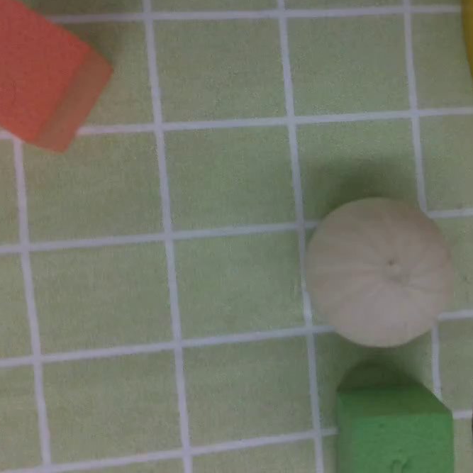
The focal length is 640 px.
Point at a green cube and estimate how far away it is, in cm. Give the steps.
Location: (396, 440)
Edge pixels: (337, 418), (452, 418)
Size in the image = 452 - 337 = 115 px
Physical size ≈ 4.0 cm
Depth = focal length × physical size / size in the image = 640 × 4.0 / 115 = 22.3 cm
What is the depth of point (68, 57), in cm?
19.9
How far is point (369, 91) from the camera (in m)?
0.251
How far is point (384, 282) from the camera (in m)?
0.214
